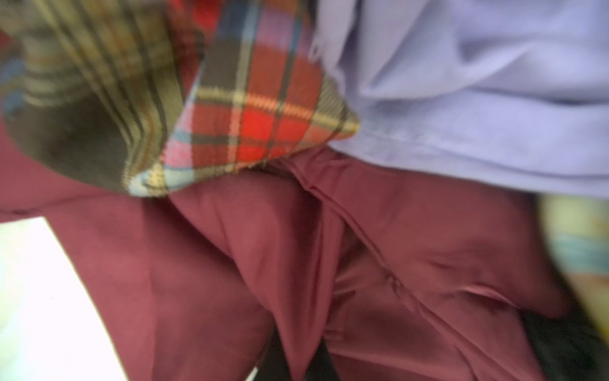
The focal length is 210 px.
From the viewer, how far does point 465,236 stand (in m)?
0.06

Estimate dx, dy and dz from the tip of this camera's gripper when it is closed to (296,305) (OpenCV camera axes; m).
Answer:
(0.000, -0.012, -0.022)

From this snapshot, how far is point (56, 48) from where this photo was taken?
0.05 m

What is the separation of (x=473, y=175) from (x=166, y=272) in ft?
0.34

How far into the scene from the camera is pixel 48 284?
87mm

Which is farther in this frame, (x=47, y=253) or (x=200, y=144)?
(x=47, y=253)

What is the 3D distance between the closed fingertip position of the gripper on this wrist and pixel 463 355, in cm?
6.8

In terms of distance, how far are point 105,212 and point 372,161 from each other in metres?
0.10

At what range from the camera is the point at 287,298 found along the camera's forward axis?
72mm

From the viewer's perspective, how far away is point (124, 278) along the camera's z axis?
0.08m

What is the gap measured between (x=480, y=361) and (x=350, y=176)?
0.08 meters

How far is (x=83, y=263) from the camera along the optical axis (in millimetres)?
85

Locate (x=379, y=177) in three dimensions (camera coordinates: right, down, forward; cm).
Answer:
(2.6, -0.2, 6.8)

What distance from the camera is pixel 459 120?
0.202ft

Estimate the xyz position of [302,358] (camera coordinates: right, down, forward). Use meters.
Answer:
(0.001, 0.046, 0.060)

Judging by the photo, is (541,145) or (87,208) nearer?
(541,145)

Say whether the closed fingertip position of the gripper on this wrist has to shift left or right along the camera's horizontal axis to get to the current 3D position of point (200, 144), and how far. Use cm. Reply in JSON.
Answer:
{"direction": "left", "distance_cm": 2.3}

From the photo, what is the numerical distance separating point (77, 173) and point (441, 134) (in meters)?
0.11

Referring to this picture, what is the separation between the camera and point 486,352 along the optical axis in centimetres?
7.9

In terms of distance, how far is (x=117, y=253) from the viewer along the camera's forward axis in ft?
0.27

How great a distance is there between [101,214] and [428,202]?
11.6 cm

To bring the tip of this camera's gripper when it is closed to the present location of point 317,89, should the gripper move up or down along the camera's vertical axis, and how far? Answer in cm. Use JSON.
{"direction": "up", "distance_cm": 7.1}

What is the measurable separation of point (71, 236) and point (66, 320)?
0.109 ft

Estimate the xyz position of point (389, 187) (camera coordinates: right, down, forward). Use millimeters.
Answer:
(29, 1, 67)
